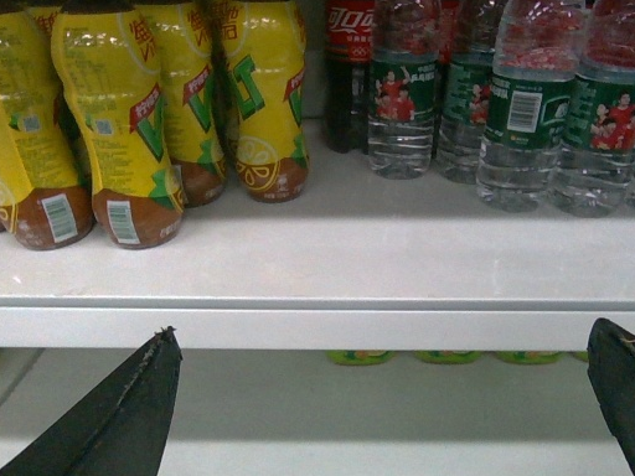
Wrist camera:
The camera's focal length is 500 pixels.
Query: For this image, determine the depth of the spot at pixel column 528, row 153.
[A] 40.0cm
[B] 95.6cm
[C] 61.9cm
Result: A
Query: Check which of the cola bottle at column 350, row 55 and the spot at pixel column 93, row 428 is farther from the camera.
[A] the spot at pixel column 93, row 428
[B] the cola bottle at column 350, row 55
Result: B
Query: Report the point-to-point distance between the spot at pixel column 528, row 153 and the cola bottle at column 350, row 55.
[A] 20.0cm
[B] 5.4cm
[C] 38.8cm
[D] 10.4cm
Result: A
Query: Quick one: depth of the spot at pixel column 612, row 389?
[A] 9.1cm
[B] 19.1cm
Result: A
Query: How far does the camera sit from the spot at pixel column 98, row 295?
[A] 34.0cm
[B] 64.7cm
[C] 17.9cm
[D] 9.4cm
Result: A
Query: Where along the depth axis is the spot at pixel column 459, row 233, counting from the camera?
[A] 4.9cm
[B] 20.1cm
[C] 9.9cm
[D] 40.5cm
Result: D
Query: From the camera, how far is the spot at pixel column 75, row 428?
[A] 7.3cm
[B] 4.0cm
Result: A
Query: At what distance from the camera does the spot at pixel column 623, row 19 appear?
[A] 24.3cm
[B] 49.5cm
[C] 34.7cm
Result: C
